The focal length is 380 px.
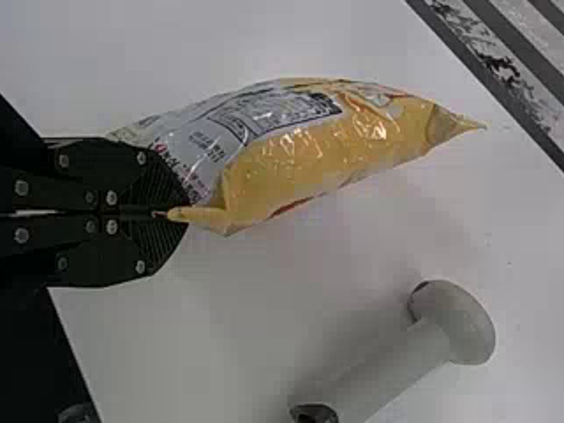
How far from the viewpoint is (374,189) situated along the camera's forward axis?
38.6 centimetres

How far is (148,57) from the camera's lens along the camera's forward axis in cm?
38.7

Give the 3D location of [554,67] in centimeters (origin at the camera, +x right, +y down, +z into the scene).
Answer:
(185.8, -98.3, 246.7)

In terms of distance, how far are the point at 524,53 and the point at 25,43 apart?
9.547ft

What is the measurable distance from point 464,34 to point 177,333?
2.647 meters

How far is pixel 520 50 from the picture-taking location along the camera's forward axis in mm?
2437

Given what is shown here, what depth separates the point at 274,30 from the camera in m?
0.471

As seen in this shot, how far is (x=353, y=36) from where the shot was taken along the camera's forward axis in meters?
0.517

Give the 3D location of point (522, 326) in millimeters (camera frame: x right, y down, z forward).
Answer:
(233, 112, 354)

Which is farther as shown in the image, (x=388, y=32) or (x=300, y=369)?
(x=388, y=32)

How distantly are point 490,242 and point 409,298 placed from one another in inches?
5.46

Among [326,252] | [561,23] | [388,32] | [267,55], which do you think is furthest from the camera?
[561,23]

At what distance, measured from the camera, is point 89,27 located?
1.264 feet

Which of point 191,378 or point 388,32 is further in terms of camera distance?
point 388,32

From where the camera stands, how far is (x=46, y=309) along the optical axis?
0.255m

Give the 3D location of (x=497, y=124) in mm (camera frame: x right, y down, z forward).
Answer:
(304, -123, 516)

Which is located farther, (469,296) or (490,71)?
(490,71)

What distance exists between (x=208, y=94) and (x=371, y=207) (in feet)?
0.644

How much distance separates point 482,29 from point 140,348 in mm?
2883

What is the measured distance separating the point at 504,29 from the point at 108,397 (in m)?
3.141

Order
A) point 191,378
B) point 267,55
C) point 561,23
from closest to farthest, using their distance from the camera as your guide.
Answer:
point 191,378
point 267,55
point 561,23

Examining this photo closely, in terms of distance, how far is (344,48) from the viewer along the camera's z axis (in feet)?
1.631

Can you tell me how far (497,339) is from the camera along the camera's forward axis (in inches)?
13.33
